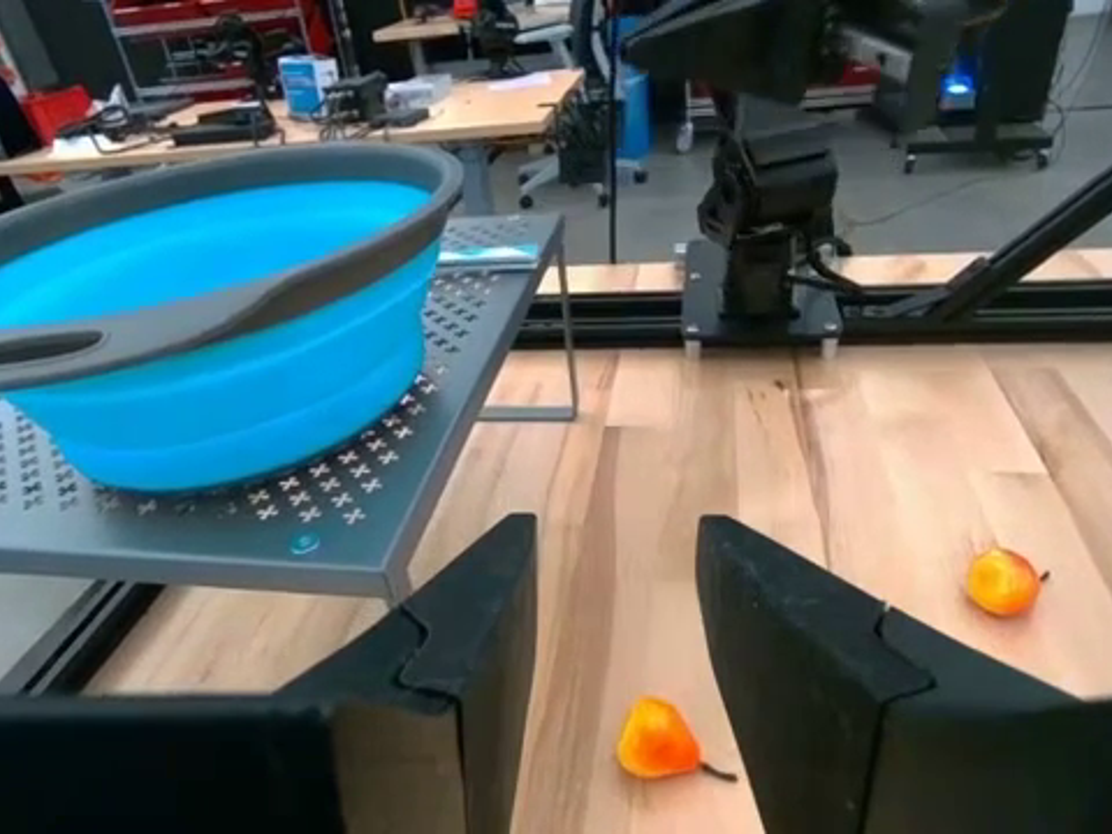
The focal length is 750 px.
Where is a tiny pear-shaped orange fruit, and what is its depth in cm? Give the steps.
Location: (656, 744)
Edge pixels: (659, 700), (659, 777)
Size in the image = 777 − 700 = 77 px
True size ≈ 3.1 cm
Depth = focal length × true size / size in the image = 750 × 3.1 / 77 = 30.2 cm
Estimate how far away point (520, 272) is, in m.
0.405
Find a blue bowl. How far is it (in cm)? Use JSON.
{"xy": [188, 320], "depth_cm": 18.4}
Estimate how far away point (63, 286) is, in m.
0.306
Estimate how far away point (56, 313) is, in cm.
29.9
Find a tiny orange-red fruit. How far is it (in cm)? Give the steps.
Location: (1001, 587)
Edge pixels: (990, 609), (1017, 554)
Size in the image = √((1017 − 990)² + (609 − 554)²) = 61 px
True size ≈ 3.1 cm
Depth = focal length × true size / size in the image = 750 × 3.1 / 61 = 38.1 cm
